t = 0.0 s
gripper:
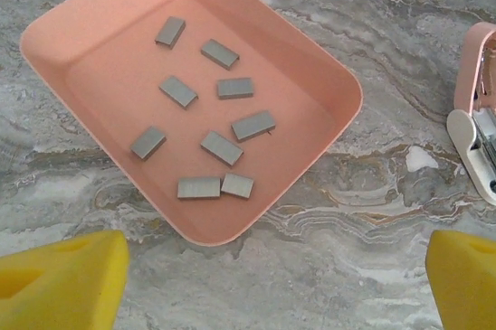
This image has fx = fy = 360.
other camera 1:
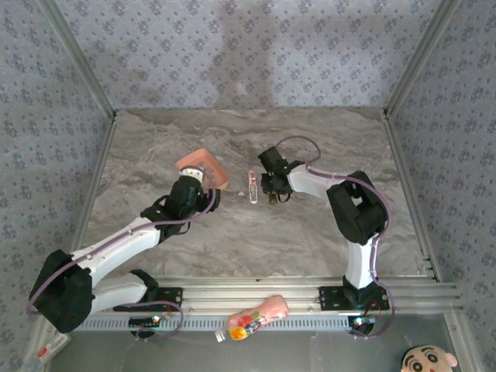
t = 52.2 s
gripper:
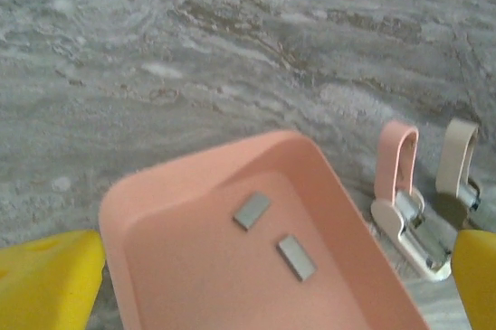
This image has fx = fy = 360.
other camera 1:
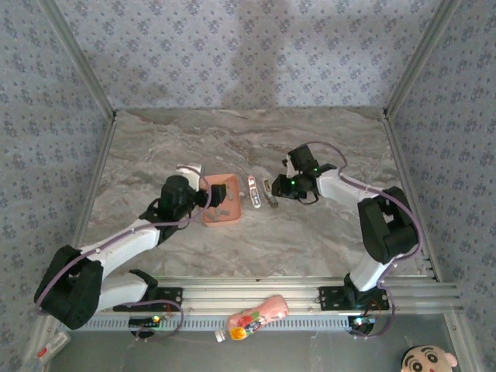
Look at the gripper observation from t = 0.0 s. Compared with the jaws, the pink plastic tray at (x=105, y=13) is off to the left.
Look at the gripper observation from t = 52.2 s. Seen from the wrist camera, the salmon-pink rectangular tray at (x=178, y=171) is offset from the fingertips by 6 cm left.
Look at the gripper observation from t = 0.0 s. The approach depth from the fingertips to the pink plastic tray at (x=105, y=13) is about 18 cm.
